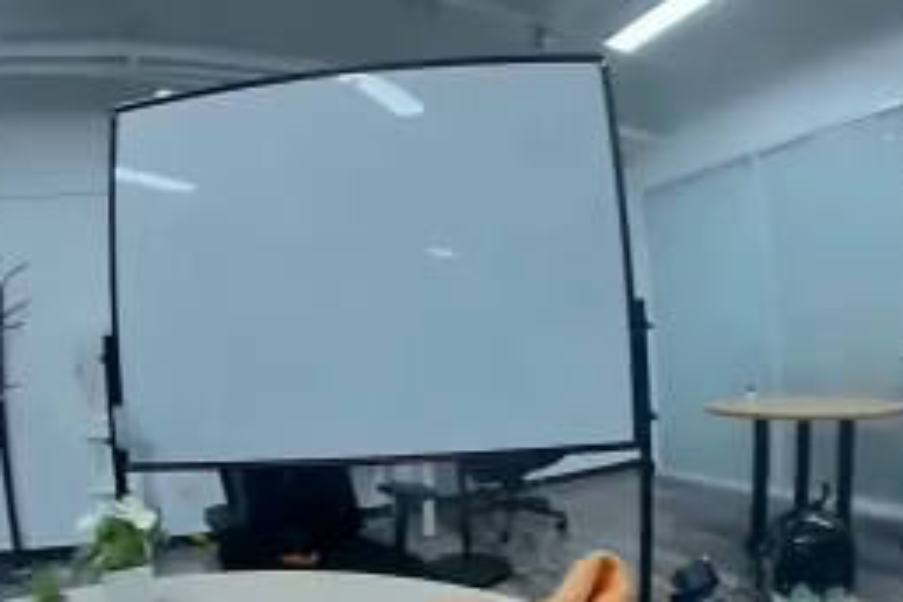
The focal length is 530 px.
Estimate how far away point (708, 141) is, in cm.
345.8
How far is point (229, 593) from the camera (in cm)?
66.5
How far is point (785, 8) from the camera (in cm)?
266.8
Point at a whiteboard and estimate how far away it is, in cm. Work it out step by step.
Position in the image: (372, 264)
Endpoints: (358, 71), (381, 459)
Apparent span = sqrt((381 - 358)^2 + (459 - 71)^2) = 389 px
True span: about 86.7 cm
Distance from the camera = focal length * true span / apparent span = 530 * 86.7 / 389 = 118.1 cm
